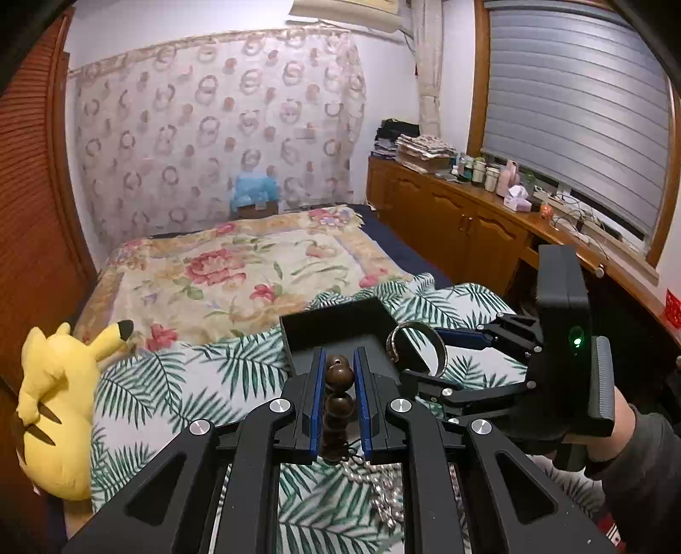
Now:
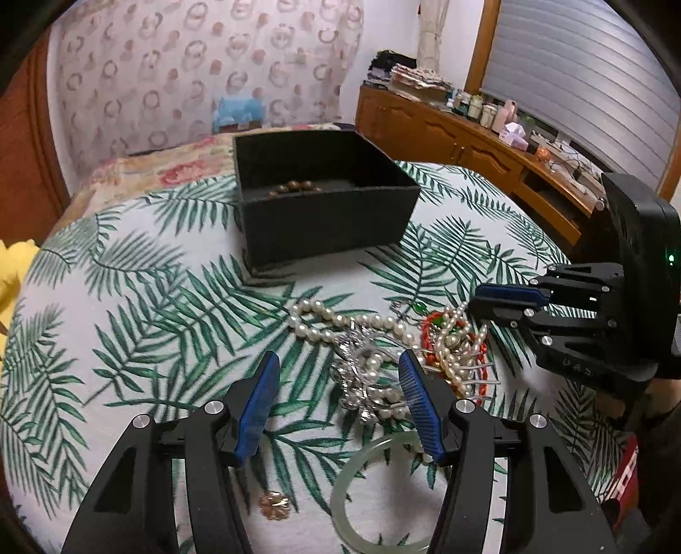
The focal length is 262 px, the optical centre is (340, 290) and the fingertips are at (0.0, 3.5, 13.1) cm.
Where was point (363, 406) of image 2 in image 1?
[389, 518]
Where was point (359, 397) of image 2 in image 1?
[387, 514]
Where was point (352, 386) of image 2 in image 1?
[383, 508]
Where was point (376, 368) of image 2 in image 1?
[396, 496]
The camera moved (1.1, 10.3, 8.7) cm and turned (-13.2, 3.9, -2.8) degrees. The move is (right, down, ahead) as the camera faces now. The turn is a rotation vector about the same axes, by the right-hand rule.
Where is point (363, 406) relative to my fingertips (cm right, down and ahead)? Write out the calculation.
Same point in image 1: (389, 518)
Lens distortion: too large to triangulate
Depth ≈ 11.5 cm
Right of the camera ≈ 1.1 cm
Down from the camera ≈ 5.5 cm
From the fingertips = (right, down, depth) − fingertips = (1.1, 5.5, 11.5) − (0.0, 3.5, 13.1) = (1.1, 2.0, -1.6) cm
Between the fingers? maybe
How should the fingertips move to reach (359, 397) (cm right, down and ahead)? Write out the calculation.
Same point in image 1: (387, 514)
Lens distortion: too large to triangulate
Depth ≈ 11.7 cm
Right of the camera ≈ 0.9 cm
Down from the camera ≈ 5.1 cm
From the fingertips = (right, down, depth) − fingertips = (0.9, 5.1, 11.7) − (0.0, 3.5, 13.1) = (0.9, 1.6, -1.4) cm
Between the fingers? maybe
